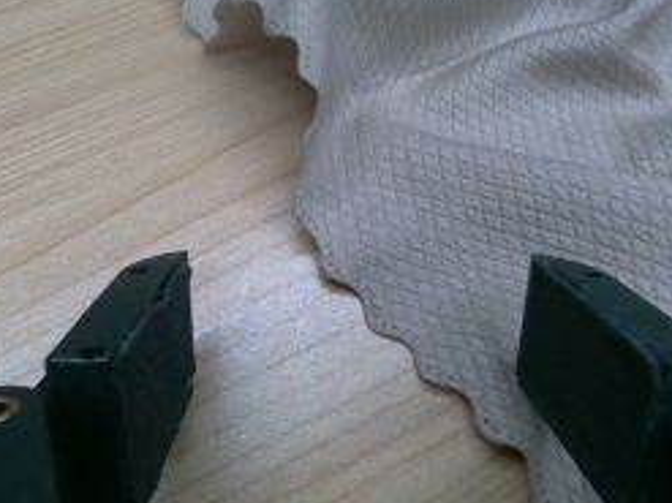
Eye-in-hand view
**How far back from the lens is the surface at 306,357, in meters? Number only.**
0.108

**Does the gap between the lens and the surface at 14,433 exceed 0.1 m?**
No

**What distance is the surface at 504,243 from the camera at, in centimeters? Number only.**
11.6

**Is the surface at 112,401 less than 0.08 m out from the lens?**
Yes

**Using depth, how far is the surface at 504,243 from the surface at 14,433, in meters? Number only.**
0.090

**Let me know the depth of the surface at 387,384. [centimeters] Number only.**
10.6

